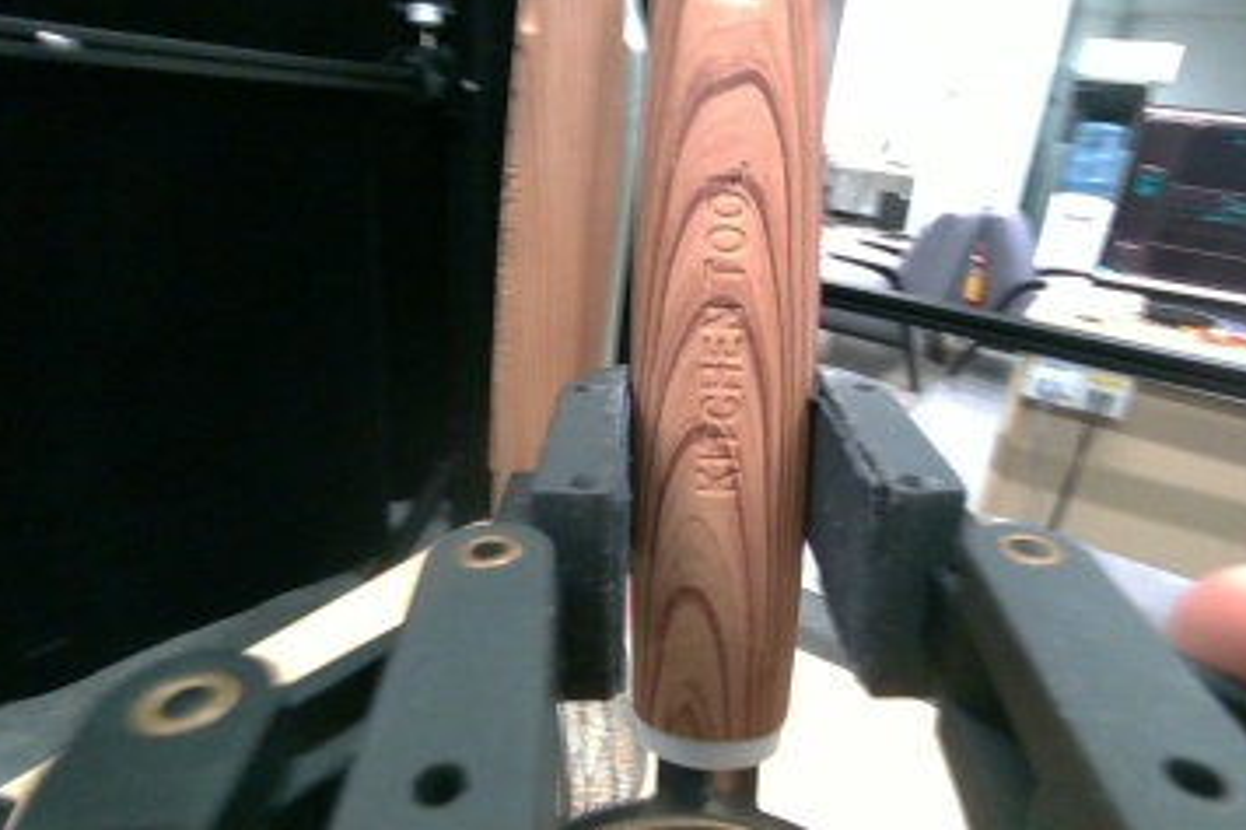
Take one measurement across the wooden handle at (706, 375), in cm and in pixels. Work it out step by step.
True span ≈ 2.3 cm
Edges: (632, 373), (811, 380)
Span in pixels = √((811 − 632)² + (380 − 373)²) = 179 px
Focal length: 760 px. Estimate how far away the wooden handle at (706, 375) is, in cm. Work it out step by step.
Distance from the camera = focal length × true span ÷ span in pixels = 760 × 2.3 ÷ 179 = 9.8 cm
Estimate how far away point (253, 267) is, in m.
1.13
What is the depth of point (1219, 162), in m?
1.43
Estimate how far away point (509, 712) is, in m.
0.05
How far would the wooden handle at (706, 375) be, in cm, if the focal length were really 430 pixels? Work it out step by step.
Distance from the camera = focal length × true span ÷ span in pixels = 430 × 2.3 ÷ 179 = 5.5 cm
